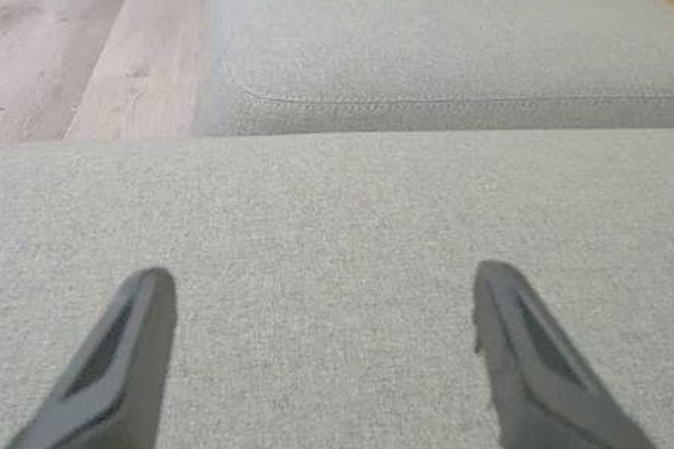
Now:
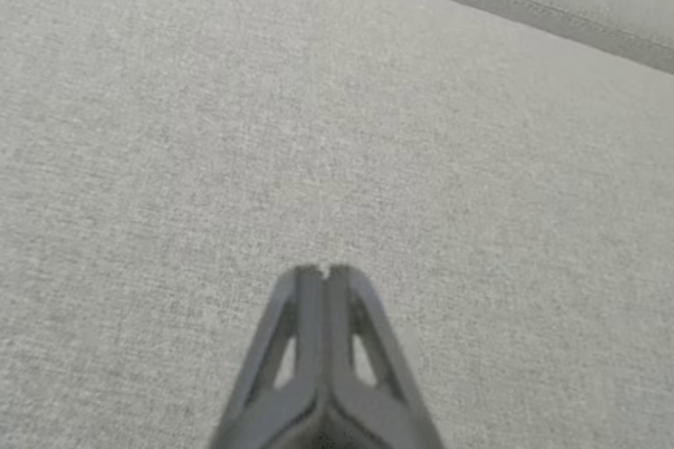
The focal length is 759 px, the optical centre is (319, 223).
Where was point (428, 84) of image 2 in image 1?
[420, 233]
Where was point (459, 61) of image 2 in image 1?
[447, 198]
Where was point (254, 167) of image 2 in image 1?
[271, 375]
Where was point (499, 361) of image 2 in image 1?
out of view
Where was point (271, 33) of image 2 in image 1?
[265, 232]
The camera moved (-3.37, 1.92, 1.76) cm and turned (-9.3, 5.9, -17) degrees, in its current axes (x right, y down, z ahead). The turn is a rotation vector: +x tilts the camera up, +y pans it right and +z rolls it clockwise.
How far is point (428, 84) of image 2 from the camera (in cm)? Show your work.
Same point in image 1: (420, 233)
Lens distortion: small
Without the rotation = (420, 233) rotated by (9.3, -5.9, 17) degrees = (354, 129)
Parallax in x = 354 - 428 = -74 px
Pixels from centre = 354 - 319 = 35 px
Depth = (focal length * move right - pixels from centre * move ahead) / parallax = (759 * (-3.37) - 35 * 1.76) / (-74) = (-2557.83 - 61.6) / (-74) = -2619.43 / (-74) = 35.4 cm
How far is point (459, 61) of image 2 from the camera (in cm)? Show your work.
Same point in image 1: (447, 198)
Lens distortion: small
Without the rotation = (447, 198) rotated by (9.3, -5.9, 17) degrees = (390, 103)
Parallax in x = 390 - 459 = -69 px
Pixels from centre = 390 - 319 = 71 px
Depth = (focal length * move right - pixels from centre * move ahead) / parallax = (759 * (-3.37) - 71 * 1.76) / (-69) = (-2557.83 - 124.96) / (-69) = -2682.79 / (-69) = 38.9 cm
